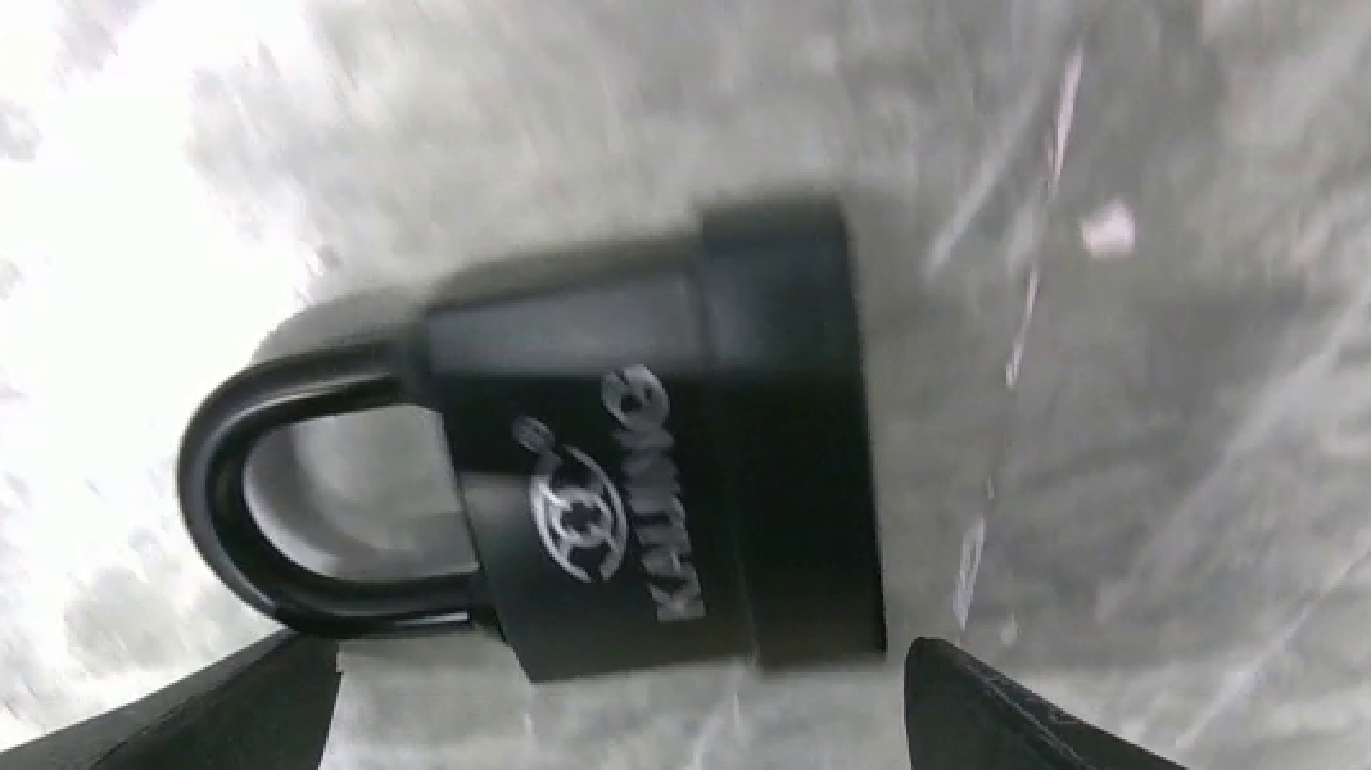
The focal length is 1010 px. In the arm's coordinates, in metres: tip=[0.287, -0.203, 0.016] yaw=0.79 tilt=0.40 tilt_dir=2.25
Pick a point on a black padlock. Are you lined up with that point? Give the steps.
Black padlock: at (653, 411)
Where the gripper would land: (619, 628)
Error right in the picture: about 0.004 m
Error up in the picture: about 0.046 m
Picture right, in the arm's axes = (cos(yaw), sin(yaw)) = (cos(0.79), sin(0.79)) = (0.704, 0.710)
Picture up, in the arm's axes = (-sin(yaw), cos(yaw)) = (-0.710, 0.704)
Move = error right * picture right + error up * picture up = 0.004 * (0.704, 0.710) + 0.046 * (-0.710, 0.704) = (-0.030, 0.035) m
Target = tip + move = (0.287, -0.203) + (-0.030, 0.035) = (0.257, -0.168) m
Length of the move = sqrt((-0.030)^2 + 0.035^2) = 0.046 m
Lined up (within 0.02 m)? 0.046 >= 0.02, so no
